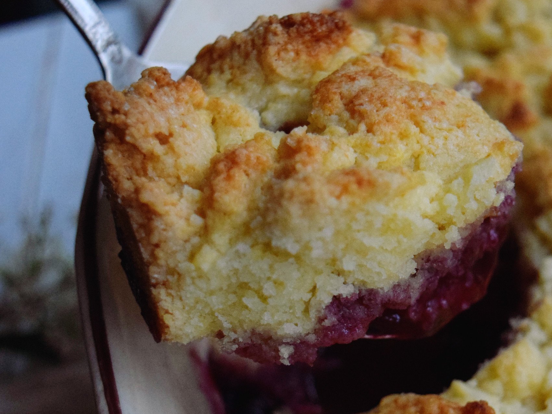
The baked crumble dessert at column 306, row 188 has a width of 75 mm.
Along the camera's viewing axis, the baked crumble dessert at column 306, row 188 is 220 mm out.
